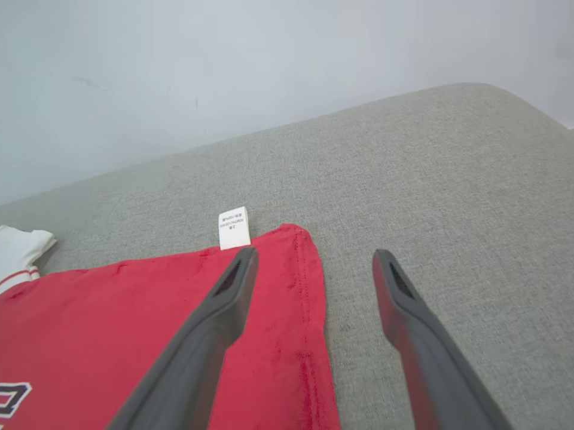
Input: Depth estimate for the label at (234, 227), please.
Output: Approximately 0.246 m.
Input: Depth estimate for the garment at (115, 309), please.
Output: Approximately 0.237 m.
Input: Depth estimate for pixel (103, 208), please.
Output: Approximately 0.352 m.
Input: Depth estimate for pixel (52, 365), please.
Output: Approximately 0.217 m.
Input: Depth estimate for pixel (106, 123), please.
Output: Approximately 0.580 m.
